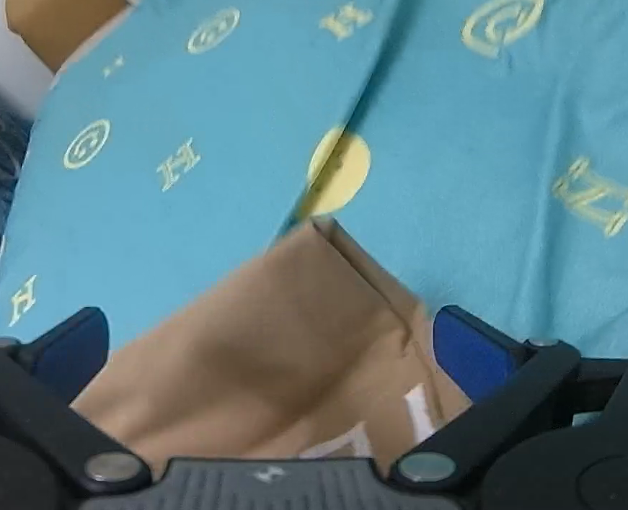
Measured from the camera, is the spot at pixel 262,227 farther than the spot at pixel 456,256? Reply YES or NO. YES.
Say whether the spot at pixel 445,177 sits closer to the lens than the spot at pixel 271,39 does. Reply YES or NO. YES.
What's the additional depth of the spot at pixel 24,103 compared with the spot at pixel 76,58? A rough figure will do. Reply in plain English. by 13 inches
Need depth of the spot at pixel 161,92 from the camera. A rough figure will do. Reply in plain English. Approximately 23 inches.
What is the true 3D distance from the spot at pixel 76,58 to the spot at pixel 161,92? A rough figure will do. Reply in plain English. Around 17 inches, point to point.
